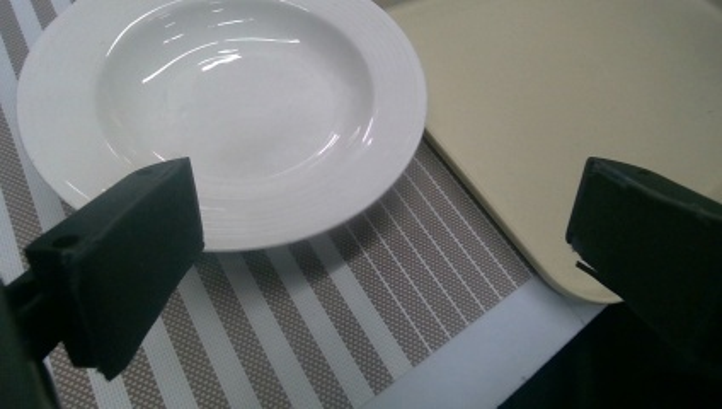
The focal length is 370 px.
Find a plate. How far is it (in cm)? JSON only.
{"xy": [222, 103], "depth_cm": 23.0}
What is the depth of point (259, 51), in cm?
25.1
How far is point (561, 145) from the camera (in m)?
0.256
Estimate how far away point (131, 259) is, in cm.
6.5
